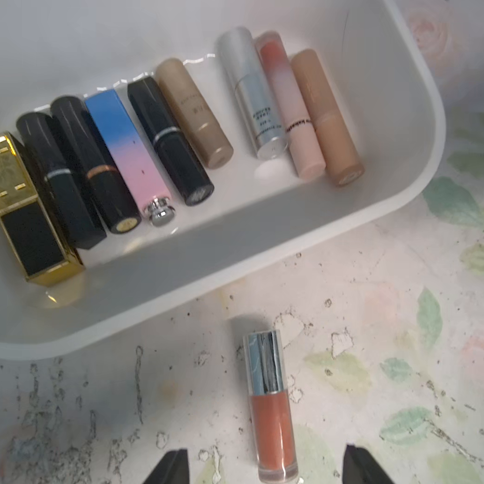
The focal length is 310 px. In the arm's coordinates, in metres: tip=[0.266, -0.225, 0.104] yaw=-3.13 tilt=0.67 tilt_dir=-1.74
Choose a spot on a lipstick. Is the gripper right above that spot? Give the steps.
Lipstick: pixel (272, 403)
Where the gripper would land: (242, 398)
Offset right in the image: about 0.015 m
Offset up in the image: about 0.000 m
Image right, in the arm's axes = (cos(yaw), sin(yaw)) = (cos(-3.13), sin(-3.13)) = (-1.000, -0.012)
Image up, in the arm's axes = (-sin(yaw), cos(yaw)) = (0.012, -1.000)
Move = offset right * image right + offset up * image up = 0.015 * (-1.000, -0.012) + 0.000 * (0.012, -1.000) = (-0.015, 0.000) m
Target = tip + move = (0.266, -0.225) + (-0.015, 0.000) = (0.251, -0.225) m
Length of the move = sqrt((-0.015)^2 + 0.000^2) = 0.015 m
Lined up (within 0.02 m)? 0.015 < 0.02, so yes
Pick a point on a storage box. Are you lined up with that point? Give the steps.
Storage box: pixel (438, 138)
Where the gripper would land: (242, 398)
Offset right in the image: about 0.092 m
Offset up in the image: about 0.124 m
Image right, in the arm's axes = (cos(yaw), sin(yaw)) = (cos(-3.13), sin(-3.13)) = (-1.000, -0.012)
Image up, in the arm's axes = (-sin(yaw), cos(yaw)) = (0.012, -1.000)
Move = offset right * image right + offset up * image up = 0.092 * (-1.000, -0.012) + 0.124 * (0.012, -1.000) = (-0.091, -0.125) m
Target = tip + move = (0.266, -0.225) + (-0.091, -0.125) = (0.175, -0.350) m
Length of the move = sqrt((-0.091)^2 + (-0.125)^2) = 0.155 m
Lined up (within 0.02 m)? 0.155 >= 0.02, so no
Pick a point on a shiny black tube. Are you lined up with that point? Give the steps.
Shiny black tube: pixel (60, 185)
Where the gripper would land: (242, 398)
Offset right in the image: about -0.103 m
Offset up in the image: about 0.111 m
Image right, in the arm's axes = (cos(yaw), sin(yaw)) = (cos(-3.13), sin(-3.13)) = (-1.000, -0.012)
Image up, in the arm's axes = (-sin(yaw), cos(yaw)) = (0.012, -1.000)
Move = offset right * image right + offset up * image up = -0.103 * (-1.000, -0.012) + 0.111 * (0.012, -1.000) = (0.104, -0.110) m
Target = tip + move = (0.266, -0.225) + (0.104, -0.110) = (0.370, -0.335) m
Length of the move = sqrt(0.104^2 + (-0.110)^2) = 0.151 m
Lined up (within 0.02 m)? 0.151 >= 0.02, so no
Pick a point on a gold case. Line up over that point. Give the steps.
Gold case: pixel (16, 205)
Where the gripper would land: (242, 398)
Offset right in the image: about -0.122 m
Offset up in the image: about 0.098 m
Image right, in the arm's axes = (cos(yaw), sin(yaw)) = (cos(-3.13), sin(-3.13)) = (-1.000, -0.012)
Image up, in the arm's axes = (-sin(yaw), cos(yaw)) = (0.012, -1.000)
Move = offset right * image right + offset up * image up = -0.122 * (-1.000, -0.012) + 0.098 * (0.012, -1.000) = (0.123, -0.097) m
Target = tip + move = (0.266, -0.225) + (0.123, -0.097) = (0.389, -0.322) m
Length of the move = sqrt(0.123^2 + (-0.097)^2) = 0.157 m
Lined up before the move (within 0.02 m)? 0.157 >= 0.02, so no
